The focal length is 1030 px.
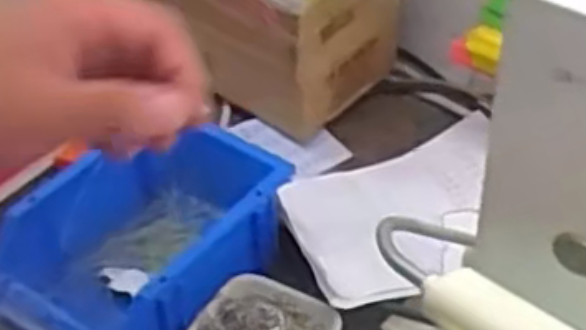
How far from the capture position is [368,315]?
2.136 feet

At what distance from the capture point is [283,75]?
2.525 ft

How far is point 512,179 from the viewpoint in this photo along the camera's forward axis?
15.83 inches

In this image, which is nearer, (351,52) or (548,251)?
(548,251)

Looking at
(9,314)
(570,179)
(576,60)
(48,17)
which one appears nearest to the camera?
(576,60)

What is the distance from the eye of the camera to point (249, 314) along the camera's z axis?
2.132ft

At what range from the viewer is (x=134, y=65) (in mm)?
437

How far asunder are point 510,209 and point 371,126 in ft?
1.401

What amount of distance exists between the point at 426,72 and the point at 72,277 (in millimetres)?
346

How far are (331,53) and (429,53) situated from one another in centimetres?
11.6

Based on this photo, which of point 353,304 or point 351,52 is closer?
point 353,304

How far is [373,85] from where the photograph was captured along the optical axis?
33.18 inches

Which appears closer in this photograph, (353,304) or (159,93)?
(159,93)

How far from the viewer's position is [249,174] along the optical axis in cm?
70.2

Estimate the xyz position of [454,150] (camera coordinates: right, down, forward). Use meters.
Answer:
(0.121, -0.011, 0.774)

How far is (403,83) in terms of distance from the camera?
2.779 feet

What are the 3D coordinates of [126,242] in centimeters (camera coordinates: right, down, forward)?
(-11.5, 5.4, 71.9)

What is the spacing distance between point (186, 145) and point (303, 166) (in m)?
0.118

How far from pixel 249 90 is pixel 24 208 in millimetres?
213

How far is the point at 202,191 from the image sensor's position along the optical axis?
0.734m

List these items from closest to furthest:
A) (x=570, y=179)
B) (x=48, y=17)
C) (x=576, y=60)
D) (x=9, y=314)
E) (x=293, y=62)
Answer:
(x=576, y=60) < (x=570, y=179) < (x=48, y=17) < (x=9, y=314) < (x=293, y=62)

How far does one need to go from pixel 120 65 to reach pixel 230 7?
13.15 inches

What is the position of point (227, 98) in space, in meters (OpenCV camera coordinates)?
(-0.052, -0.052, 0.825)
